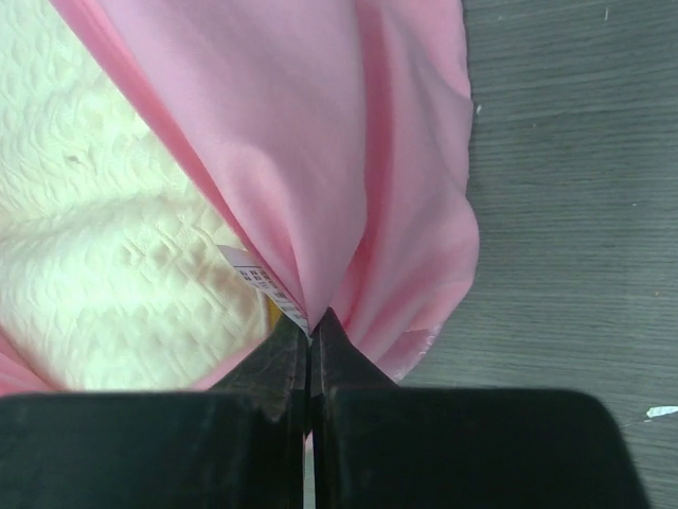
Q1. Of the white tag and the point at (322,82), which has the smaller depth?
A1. the white tag

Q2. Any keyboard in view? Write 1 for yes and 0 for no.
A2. 0

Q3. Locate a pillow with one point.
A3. (88,244)

